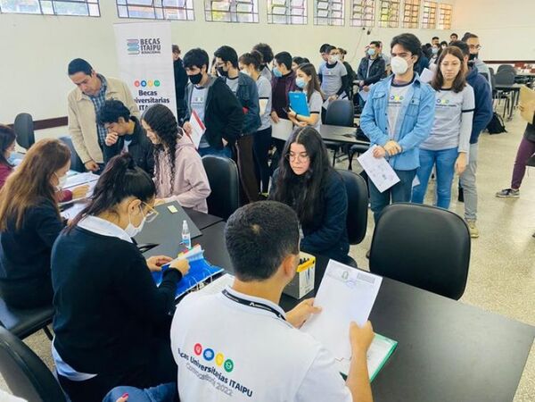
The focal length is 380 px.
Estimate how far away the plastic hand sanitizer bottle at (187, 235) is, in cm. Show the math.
Opposite edges: (184, 219), (187, 250)
Physical size ~ 14.5 cm
Size in the image = sqrt((187 - 184)**2 + (250 - 219)**2) = 31 px
Depth = focal length * physical size / size in the image = 380 * 14.5 / 31 = 177.7 cm
